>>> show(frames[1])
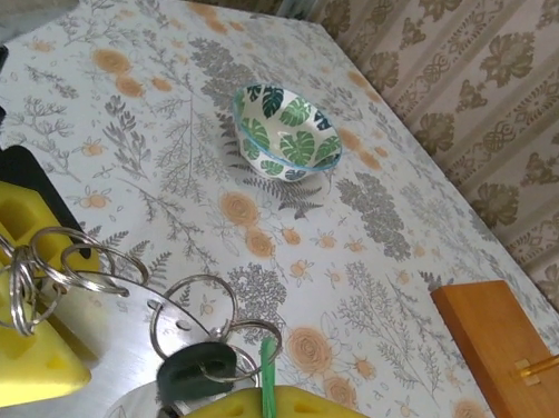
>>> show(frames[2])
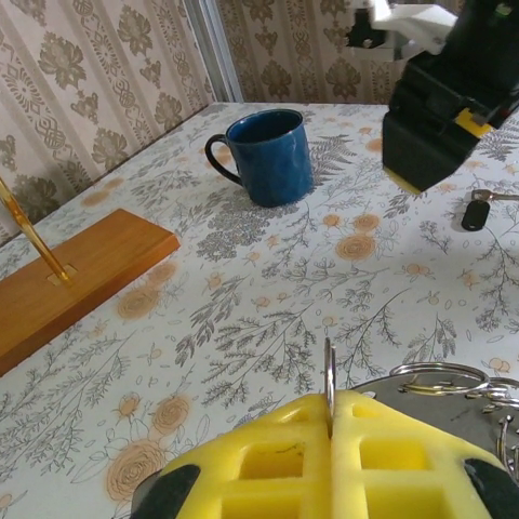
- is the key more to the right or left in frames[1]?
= left
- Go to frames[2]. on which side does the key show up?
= right
